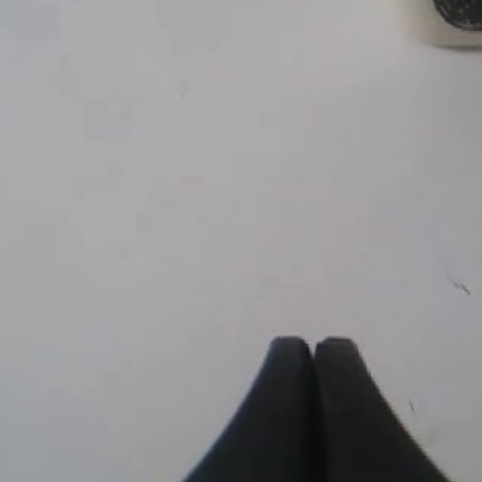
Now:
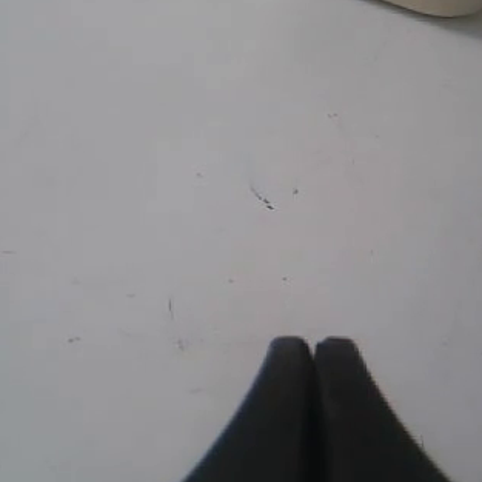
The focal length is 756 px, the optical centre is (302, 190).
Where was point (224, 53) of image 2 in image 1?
[390, 152]
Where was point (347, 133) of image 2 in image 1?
out of view
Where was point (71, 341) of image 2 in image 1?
hidden
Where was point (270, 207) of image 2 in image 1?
[465, 292]
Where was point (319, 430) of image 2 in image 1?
on the gripper
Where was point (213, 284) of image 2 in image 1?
[436, 377]
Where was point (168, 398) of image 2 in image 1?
out of view
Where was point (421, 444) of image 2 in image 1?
out of view
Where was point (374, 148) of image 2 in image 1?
out of view
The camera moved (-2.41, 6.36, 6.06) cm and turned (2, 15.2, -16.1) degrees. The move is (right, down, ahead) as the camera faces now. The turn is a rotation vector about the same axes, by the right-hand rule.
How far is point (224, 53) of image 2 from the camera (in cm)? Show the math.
Match in image 1: (390, 152)
Lens distortion: small
With the camera's turn undone = (390, 152) rotated by (-2, -15.2, 16.1) degrees = (194, 176)
Disparity in y = 176 - 53 = 123 px
Pixels from centre = 176 - 190 = -14 px
Depth = (focal length · move down - pixels from centre · move ahead) / disparity = (756 · 6.36 - (-14) · 6.06) / 123 = (4808.16 - (-84.84)) / 123 = 4893 / 123 = 39.8 cm
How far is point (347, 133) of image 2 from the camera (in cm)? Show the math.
Match in image 1: out of view, so can't triangulate
Estimated depth ≈ 37.1 cm
